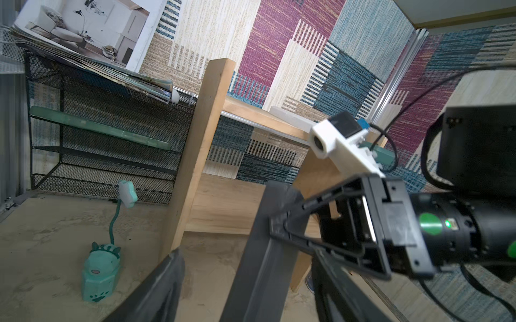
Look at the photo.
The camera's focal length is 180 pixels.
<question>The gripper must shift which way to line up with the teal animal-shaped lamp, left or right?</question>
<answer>left</answer>
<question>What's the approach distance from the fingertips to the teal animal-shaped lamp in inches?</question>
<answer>5.8</answer>
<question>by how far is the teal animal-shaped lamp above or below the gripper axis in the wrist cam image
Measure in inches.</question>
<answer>9.7 down</answer>
